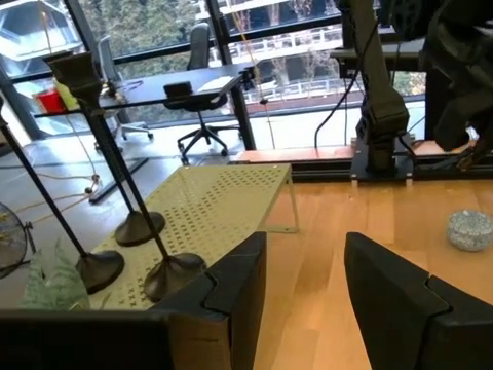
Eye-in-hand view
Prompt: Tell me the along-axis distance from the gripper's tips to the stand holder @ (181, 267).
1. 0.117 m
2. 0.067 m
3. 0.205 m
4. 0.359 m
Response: 3.

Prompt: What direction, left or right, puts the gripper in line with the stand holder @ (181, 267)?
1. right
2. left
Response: 2.

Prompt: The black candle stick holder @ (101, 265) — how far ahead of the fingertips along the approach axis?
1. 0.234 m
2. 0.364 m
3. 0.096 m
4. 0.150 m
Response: 1.

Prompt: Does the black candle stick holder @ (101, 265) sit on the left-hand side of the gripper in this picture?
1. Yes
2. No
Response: 1.

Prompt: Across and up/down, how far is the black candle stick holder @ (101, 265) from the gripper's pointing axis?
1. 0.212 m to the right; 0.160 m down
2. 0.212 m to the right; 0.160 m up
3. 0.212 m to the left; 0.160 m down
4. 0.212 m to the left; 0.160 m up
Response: 3.

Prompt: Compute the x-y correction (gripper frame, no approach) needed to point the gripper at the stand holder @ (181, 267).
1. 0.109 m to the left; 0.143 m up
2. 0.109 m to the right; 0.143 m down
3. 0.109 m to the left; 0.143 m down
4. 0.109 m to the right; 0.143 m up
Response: 3.

